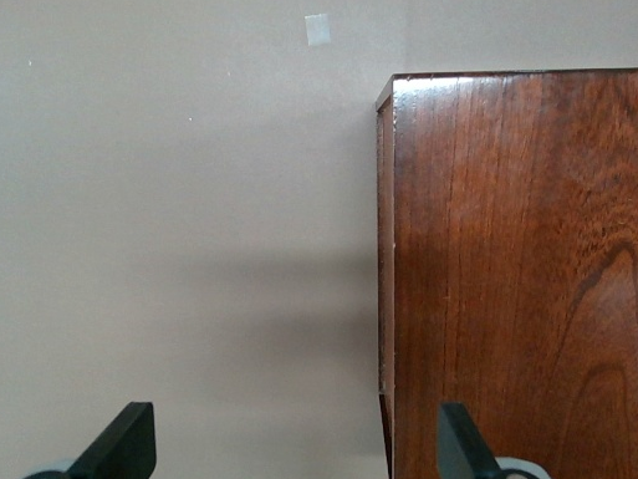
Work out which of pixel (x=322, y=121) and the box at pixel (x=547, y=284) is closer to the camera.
box at pixel (x=547, y=284)
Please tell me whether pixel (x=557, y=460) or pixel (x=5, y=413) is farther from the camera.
pixel (x=5, y=413)
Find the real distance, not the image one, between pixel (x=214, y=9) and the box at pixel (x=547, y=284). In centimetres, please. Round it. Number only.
42
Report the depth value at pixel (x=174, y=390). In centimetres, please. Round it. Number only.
59
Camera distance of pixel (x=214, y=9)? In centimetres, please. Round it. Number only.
50
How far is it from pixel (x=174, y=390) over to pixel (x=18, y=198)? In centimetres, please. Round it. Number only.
29
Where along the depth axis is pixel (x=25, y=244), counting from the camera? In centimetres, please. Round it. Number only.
56
